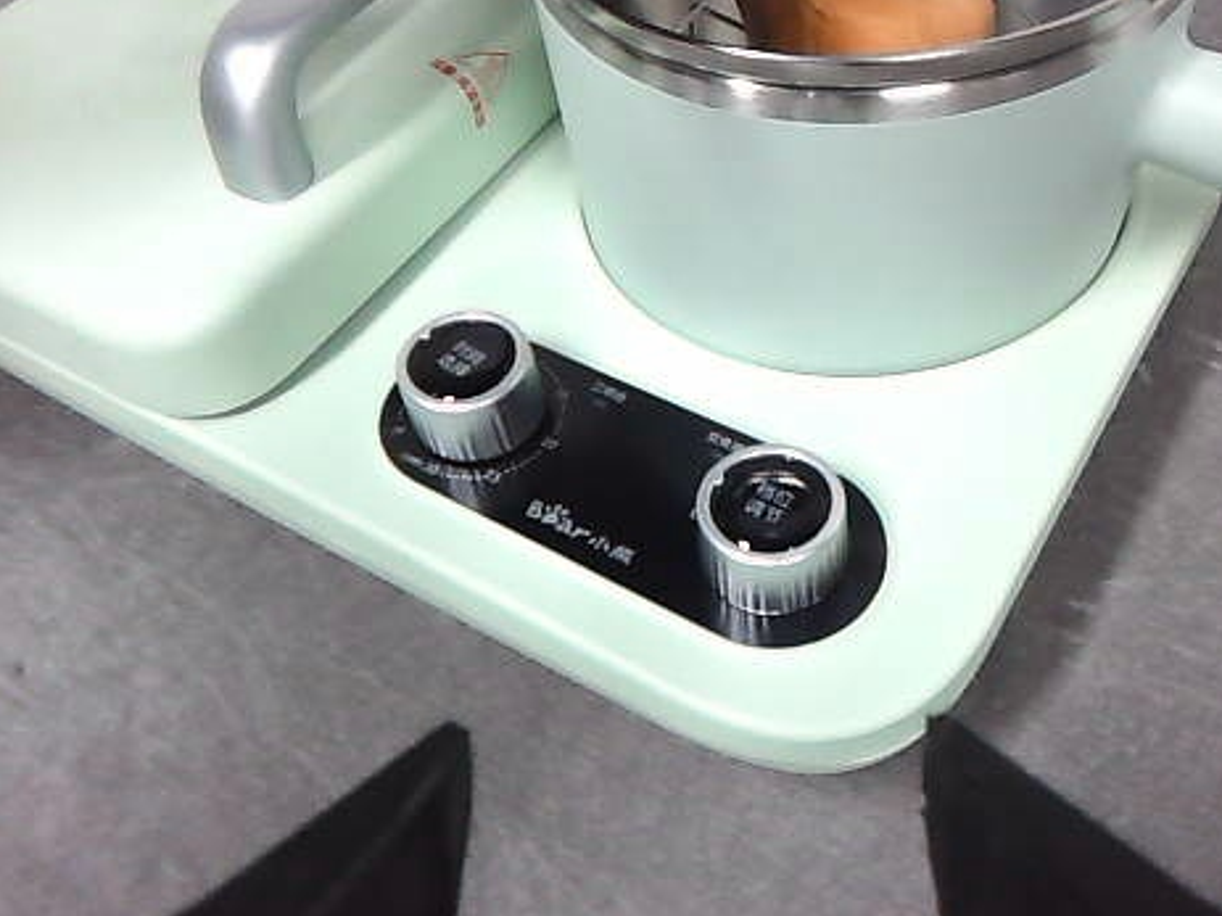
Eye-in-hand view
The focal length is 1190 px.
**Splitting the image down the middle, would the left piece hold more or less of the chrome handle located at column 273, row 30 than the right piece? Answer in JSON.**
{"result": "more"}

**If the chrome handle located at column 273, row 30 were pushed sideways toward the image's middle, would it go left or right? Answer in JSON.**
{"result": "right"}

